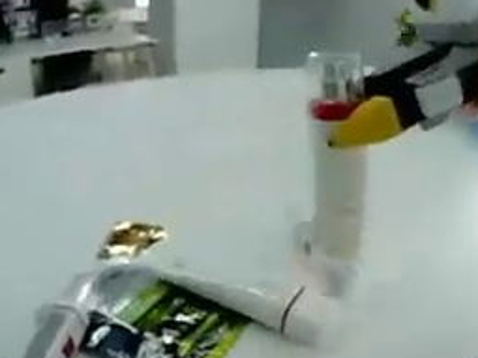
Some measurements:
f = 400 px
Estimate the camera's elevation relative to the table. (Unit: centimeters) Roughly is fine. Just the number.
24

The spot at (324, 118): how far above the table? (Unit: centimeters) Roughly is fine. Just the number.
17

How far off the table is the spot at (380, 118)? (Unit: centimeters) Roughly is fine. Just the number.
17

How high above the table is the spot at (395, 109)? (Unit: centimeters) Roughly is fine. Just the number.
18

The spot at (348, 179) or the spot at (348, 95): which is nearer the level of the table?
spot at (348, 179)

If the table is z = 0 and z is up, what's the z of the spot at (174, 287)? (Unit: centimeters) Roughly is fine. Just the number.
0

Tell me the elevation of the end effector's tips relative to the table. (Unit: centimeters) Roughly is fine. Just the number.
14

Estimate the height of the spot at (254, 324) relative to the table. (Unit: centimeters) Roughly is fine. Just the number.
0

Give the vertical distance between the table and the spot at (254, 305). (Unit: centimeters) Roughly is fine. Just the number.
2

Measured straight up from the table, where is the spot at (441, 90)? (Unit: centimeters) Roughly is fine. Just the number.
20

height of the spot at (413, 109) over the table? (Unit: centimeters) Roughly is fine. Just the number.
18

